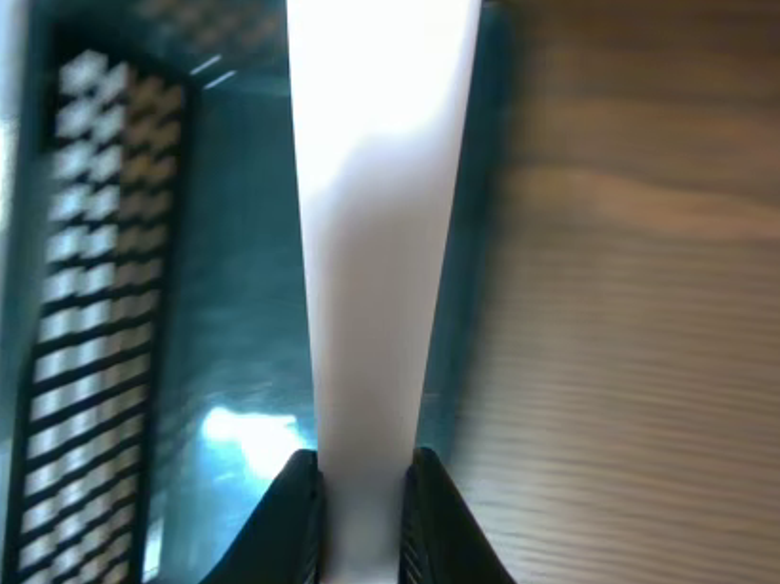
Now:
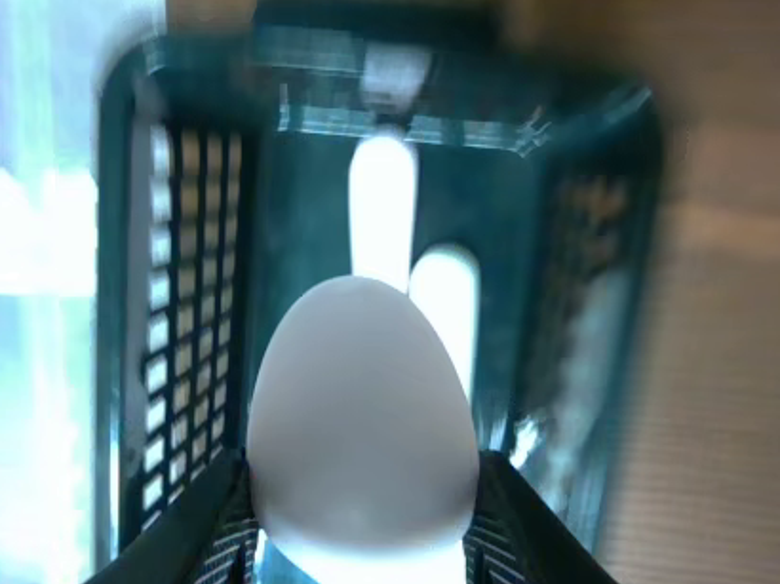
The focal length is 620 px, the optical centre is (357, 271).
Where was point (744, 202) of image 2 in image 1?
[665, 176]
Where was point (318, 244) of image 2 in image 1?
[256, 197]
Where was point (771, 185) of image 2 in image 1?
[691, 161]
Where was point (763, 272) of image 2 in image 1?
[683, 247]
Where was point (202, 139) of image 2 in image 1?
[139, 72]
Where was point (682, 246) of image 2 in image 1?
[604, 217]
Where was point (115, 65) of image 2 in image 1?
out of view
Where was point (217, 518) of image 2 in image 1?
on the gripper
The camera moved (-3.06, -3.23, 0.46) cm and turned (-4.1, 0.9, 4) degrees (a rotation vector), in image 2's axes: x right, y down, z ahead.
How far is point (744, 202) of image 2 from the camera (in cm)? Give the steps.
Same point in image 1: (665, 176)
Lens distortion: small
With the camera's turn undone = (665, 176) rotated by (4.1, -0.9, -4) degrees = (648, 110)
Shift in x = 648 − 744 = -96 px
Pixels from centre = 648 − 357 = 291 px
Depth = (focal length × move right − pixels from centre × move ahead) / shift = (620 × (-3.06) − 291 × 0.46) / (-96) = (-1897.2 − 133.86) / (-96) = -2031.06 / (-96) = 21.2 cm
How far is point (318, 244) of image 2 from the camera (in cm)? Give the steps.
Same point in image 1: (256, 197)
Lens distortion: small
With the camera's turn undone = (256, 197) rotated by (4.1, -0.9, -4) degrees = (238, 159)
Shift in y = 159 − 244 = -85 px
Pixels from centre = 159 − 271 = -112 px
Depth = (focal length × move down − pixels from centre × move ahead) / shift = (620 × (-3.23) − (-112) × 0.46) / (-85) = (-2002.6 − (-51.52)) / (-85) = -1951.08 / (-85) = 23.0 cm
